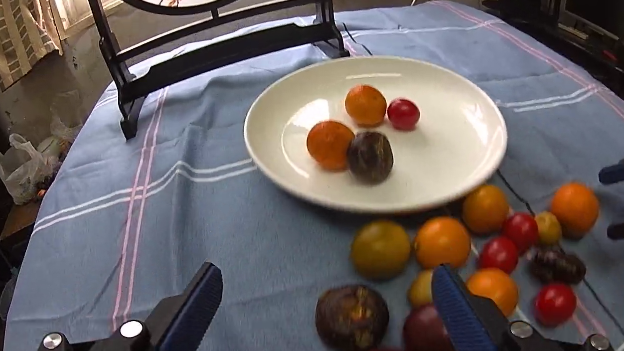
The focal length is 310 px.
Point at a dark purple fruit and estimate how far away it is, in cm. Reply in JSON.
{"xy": [371, 157], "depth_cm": 23.8}
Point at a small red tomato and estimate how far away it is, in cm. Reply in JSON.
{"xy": [403, 113], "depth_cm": 28.6}
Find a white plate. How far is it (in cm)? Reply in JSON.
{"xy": [470, 118], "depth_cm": 29.7}
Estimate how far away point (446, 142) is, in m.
0.28
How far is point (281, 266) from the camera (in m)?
0.21
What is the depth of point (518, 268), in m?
0.19
